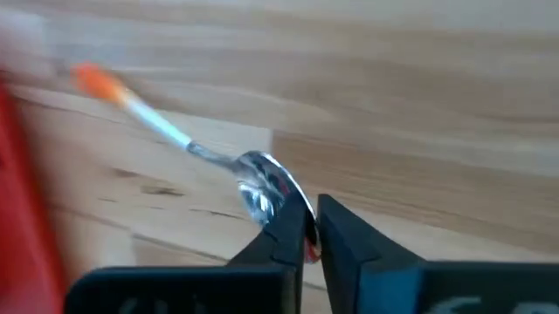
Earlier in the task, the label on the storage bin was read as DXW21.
Quick one: the orange-tipped handle near (131,104) or point (547,143), which is farther out from the camera?
Answer: The orange-tipped handle near (131,104).
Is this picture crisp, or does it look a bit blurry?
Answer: A bit blurry
How far does the camera sit from point (463,58)?
Answer: 10.6 centimetres.
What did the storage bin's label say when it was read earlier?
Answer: DXW21
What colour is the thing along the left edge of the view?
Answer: The thing along the left edge is red.
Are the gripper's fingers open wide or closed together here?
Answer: The gripper's fingers are closed together.
Could you figure out which of point (116,35) and point (34,170) is farther away?
Answer: Point (34,170).
Find the depth of point (299,230).
Answer: 7.5 centimetres.
